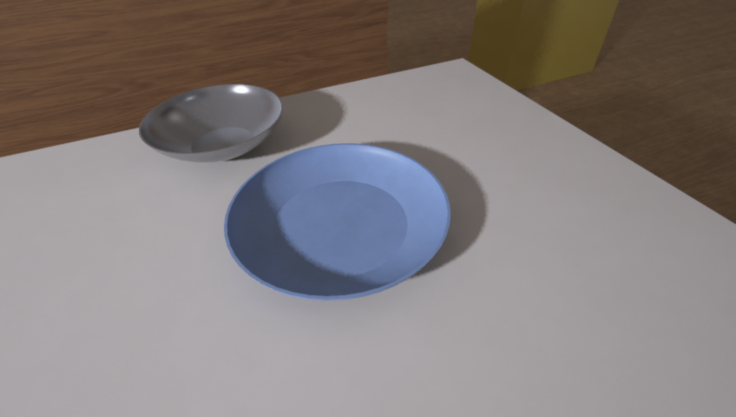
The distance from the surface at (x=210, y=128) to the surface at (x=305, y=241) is 8.1 inches.
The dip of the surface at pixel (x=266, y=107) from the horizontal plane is 45 deg.
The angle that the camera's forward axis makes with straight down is 47 deg.
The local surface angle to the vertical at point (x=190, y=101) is 36 deg.
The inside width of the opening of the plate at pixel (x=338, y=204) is 6.4 inches.
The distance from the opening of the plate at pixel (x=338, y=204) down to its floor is 0.8 inches.
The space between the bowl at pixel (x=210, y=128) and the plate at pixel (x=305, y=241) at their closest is 1.0 inches.
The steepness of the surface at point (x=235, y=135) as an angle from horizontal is 0 deg.
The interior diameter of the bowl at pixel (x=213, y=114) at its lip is 5.1 inches.
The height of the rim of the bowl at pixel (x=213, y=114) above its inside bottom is 1.3 inches.
